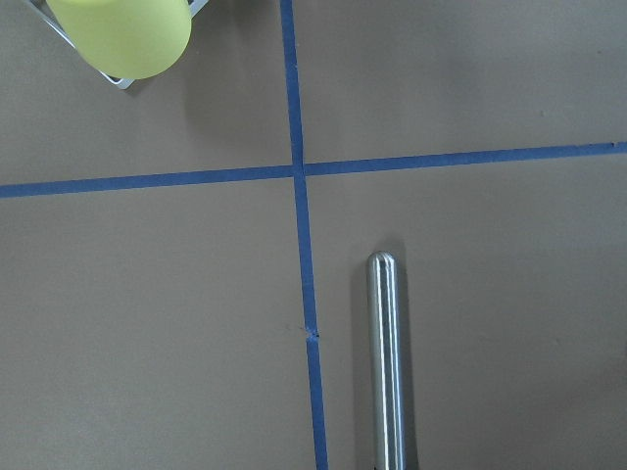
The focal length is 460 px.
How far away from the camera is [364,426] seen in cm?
38.0

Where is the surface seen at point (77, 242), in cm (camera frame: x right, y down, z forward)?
(-19.0, 0.4, 36.7)

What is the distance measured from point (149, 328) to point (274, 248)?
0.121m

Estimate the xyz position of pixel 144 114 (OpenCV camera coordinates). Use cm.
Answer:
(-13.6, -9.9, 36.6)

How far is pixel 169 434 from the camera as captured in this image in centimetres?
37.3

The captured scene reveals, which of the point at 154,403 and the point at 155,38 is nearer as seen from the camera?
the point at 155,38

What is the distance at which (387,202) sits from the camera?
1.232 ft

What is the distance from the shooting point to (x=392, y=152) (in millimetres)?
374

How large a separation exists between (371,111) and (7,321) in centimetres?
34.1

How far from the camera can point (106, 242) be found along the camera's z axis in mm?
367

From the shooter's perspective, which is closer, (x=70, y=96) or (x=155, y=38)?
(x=155, y=38)

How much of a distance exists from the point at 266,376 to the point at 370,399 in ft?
0.290

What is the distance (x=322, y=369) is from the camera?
37.7 centimetres

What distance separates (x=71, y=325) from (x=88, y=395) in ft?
0.192

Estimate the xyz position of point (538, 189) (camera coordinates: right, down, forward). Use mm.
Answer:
(187, -40, 380)

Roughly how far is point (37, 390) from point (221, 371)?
0.150 meters

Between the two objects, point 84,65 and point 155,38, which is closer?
point 155,38

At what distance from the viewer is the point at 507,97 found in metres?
0.377

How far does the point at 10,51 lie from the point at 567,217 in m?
0.474

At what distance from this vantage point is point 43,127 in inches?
14.30

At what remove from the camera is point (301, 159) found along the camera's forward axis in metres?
0.372
